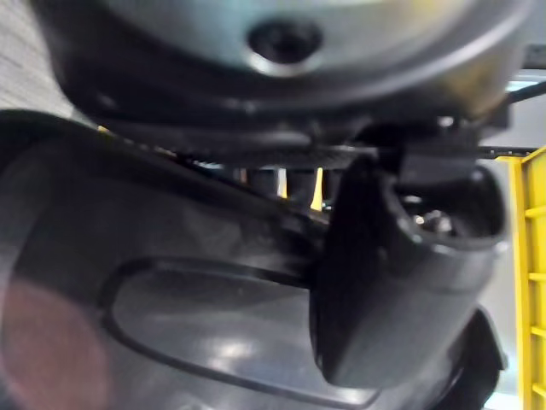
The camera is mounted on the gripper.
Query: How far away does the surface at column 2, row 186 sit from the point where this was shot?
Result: 7.1cm
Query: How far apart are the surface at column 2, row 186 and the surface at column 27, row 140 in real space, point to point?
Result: 1.5cm
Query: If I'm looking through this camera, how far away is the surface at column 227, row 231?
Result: 8.9cm
